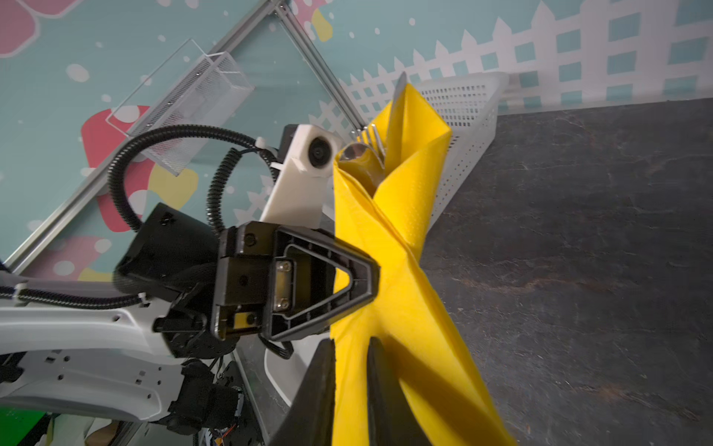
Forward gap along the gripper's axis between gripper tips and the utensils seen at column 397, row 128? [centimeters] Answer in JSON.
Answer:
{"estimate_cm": 7.5}
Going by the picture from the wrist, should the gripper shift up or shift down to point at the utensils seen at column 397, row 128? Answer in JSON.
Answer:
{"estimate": "up"}
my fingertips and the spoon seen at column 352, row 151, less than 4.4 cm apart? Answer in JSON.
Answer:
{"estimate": false}
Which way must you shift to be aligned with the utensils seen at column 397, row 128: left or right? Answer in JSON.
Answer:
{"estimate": "right"}
